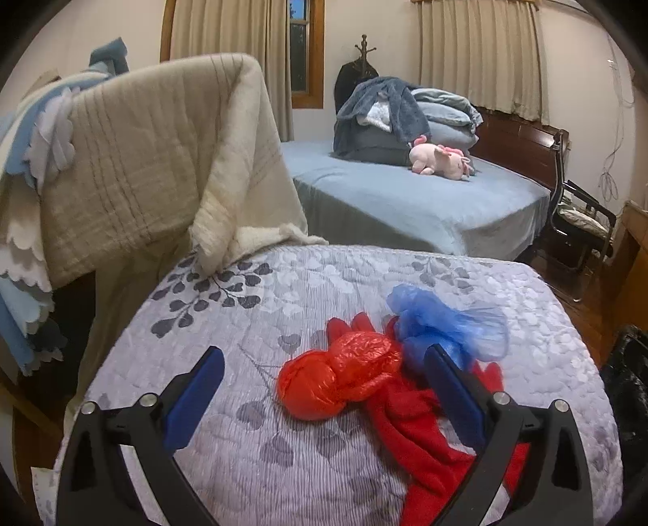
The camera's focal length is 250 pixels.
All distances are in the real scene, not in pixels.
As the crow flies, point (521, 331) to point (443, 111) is 1293 millimetres.
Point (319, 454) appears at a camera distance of 137 millimetres.
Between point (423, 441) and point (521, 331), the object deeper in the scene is point (521, 331).
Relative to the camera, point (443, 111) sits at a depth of 999 millimetres.
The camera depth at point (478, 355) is 149 millimetres.
